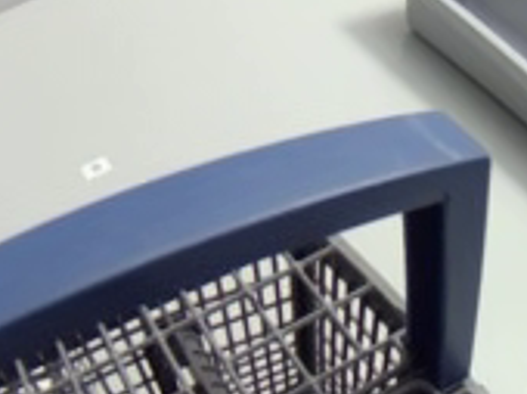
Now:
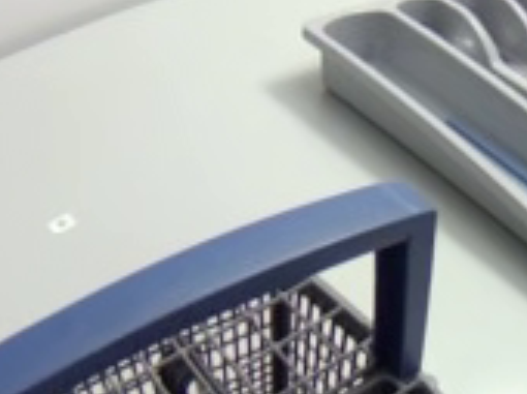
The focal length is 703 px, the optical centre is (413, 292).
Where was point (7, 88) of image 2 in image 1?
[60, 21]
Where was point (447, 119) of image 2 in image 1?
out of view
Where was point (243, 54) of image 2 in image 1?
out of view
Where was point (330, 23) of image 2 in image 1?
out of view
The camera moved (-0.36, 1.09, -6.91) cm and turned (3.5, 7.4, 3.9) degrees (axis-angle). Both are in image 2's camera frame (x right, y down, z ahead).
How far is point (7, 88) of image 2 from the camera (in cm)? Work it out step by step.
Match in image 1: (60, 21)
Lens distortion: too large to triangulate
Depth ~ 54.2 cm
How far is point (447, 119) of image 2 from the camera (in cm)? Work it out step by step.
Match in image 1: out of view, so can't triangulate
Depth ~ 58.2 cm
